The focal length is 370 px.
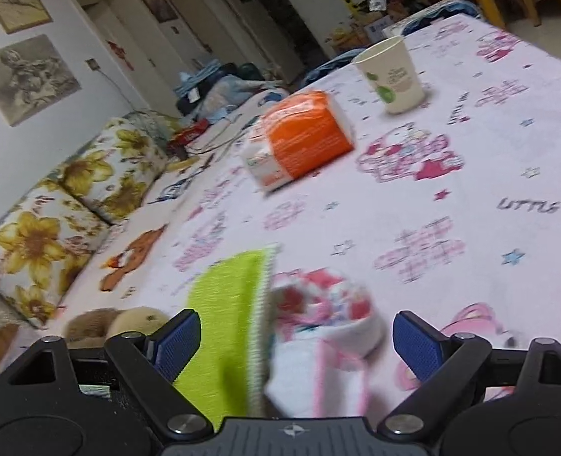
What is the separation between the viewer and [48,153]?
144.3 cm

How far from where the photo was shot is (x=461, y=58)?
0.452 m

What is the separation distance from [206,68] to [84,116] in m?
0.708

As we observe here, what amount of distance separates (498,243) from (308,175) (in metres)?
0.271

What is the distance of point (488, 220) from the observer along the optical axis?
207mm

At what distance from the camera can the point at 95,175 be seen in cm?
132.7

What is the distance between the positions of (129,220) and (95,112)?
88.1 centimetres

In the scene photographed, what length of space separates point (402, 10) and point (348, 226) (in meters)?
3.735

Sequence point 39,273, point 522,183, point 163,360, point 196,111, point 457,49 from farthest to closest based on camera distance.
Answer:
1. point 196,111
2. point 39,273
3. point 457,49
4. point 522,183
5. point 163,360

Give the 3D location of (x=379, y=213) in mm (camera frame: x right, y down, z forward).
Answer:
(78, -12, 287)

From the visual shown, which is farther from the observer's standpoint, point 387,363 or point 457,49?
point 457,49

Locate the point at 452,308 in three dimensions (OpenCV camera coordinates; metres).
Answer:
(0.090, 0.042, 0.177)

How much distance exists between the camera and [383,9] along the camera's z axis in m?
3.136

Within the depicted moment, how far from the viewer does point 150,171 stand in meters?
1.506

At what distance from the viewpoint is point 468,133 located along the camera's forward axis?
0.295 meters

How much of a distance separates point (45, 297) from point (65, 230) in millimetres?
246

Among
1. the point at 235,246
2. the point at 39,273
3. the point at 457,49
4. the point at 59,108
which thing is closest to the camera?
the point at 235,246

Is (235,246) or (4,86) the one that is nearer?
(235,246)

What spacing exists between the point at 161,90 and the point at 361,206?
2.747 m

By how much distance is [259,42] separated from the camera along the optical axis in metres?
3.796

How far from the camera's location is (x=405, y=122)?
1.284ft

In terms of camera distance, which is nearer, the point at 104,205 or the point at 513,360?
the point at 513,360

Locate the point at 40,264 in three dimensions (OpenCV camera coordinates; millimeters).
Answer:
(-732, 111, 960)
